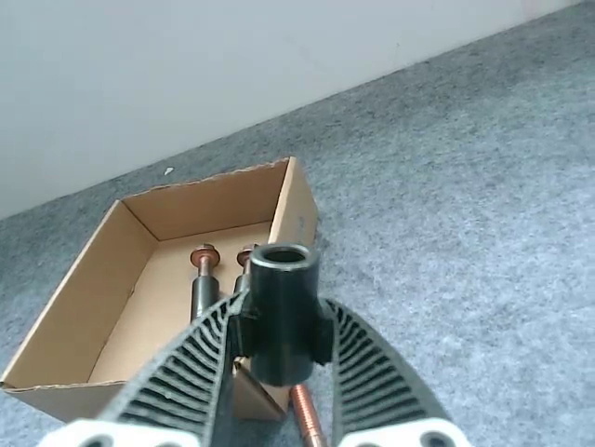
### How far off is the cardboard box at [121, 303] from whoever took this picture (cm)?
31.3

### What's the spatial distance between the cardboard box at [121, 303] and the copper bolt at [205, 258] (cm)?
7.6

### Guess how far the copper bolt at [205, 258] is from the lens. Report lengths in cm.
29.8

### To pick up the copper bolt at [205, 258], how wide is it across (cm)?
1.8

